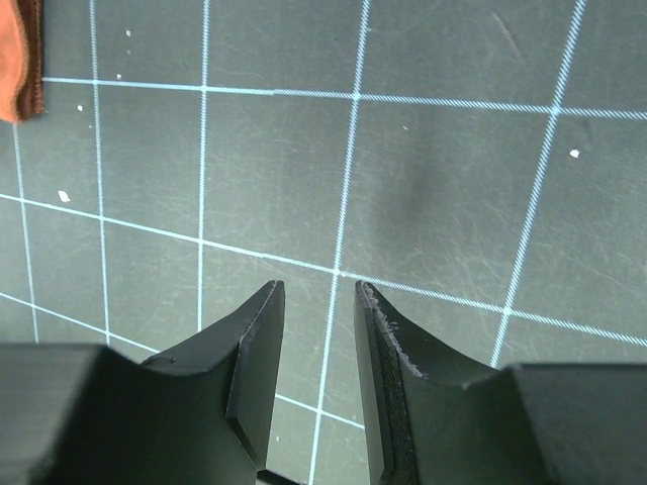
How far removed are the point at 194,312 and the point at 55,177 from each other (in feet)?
0.583

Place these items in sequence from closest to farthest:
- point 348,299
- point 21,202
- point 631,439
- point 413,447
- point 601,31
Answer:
1. point 631,439
2. point 413,447
3. point 601,31
4. point 348,299
5. point 21,202

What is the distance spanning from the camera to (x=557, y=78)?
0.625 feet

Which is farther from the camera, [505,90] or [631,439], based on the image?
[505,90]

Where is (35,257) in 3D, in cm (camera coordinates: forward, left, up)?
(37.9, 28.0, -1.4)

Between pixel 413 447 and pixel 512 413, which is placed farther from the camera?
pixel 413 447

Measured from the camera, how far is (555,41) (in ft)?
0.616

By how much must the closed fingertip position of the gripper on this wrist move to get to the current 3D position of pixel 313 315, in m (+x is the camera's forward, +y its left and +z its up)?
(0.123, 0.005, -0.032)

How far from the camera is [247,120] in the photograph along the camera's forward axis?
26.0 centimetres

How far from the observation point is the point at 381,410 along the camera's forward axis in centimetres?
8.1

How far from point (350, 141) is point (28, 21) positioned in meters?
0.282

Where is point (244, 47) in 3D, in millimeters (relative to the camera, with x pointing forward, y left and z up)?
(250, 52, 124)

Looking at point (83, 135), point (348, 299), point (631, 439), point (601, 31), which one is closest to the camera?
point (631, 439)

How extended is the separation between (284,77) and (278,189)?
0.070 metres

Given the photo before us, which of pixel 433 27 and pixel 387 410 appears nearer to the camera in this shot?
pixel 387 410

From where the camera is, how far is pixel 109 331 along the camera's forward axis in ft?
1.180

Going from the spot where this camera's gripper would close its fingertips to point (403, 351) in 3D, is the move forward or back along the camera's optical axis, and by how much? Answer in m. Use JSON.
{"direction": "back", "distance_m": 0.068}

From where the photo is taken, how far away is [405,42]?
0.213 metres

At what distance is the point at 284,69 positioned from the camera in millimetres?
243

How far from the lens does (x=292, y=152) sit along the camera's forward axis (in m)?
0.253

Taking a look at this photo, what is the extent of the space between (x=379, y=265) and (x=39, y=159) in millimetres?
317

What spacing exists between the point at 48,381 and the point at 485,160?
216 mm

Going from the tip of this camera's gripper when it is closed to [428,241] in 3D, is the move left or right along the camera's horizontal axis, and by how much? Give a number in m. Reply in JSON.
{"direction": "right", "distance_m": 0.063}

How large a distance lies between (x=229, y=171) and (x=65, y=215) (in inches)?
7.25

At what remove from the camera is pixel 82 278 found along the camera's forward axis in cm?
35.8

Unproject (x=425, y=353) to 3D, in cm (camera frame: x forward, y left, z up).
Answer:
(8.1, -2.1, -2.3)

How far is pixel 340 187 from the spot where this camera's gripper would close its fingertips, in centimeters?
11.0
